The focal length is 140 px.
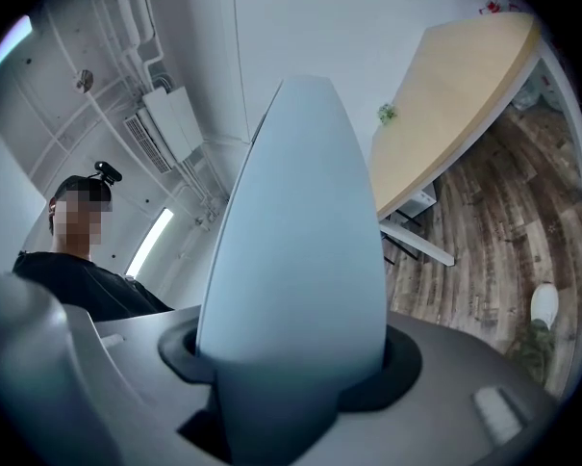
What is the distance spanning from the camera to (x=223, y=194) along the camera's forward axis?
3507mm

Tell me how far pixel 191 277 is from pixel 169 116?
302.3cm

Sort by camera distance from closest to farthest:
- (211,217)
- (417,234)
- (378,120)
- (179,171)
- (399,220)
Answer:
(378,120) → (417,234) → (399,220) → (179,171) → (211,217)

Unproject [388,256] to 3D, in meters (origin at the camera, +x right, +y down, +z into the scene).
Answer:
(1.226, 0.296, 1.644)

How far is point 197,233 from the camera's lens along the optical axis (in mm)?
3156

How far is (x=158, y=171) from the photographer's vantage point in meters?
1.82

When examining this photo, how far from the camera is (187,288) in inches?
106.01

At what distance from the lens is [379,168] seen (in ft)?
2.56

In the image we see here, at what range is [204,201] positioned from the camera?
9.472 ft

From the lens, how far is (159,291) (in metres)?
2.43

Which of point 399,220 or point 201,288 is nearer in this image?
point 399,220

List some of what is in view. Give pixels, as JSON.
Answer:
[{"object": "table", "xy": [442, 114]}]

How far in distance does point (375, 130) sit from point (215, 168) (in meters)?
2.98

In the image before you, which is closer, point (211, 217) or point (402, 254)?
point (402, 254)

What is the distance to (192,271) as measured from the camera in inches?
113.23

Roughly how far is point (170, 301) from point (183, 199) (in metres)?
2.30

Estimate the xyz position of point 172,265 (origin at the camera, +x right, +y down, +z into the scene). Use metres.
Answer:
(-2.689, 0.736, 2.726)

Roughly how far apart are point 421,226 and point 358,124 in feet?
3.90
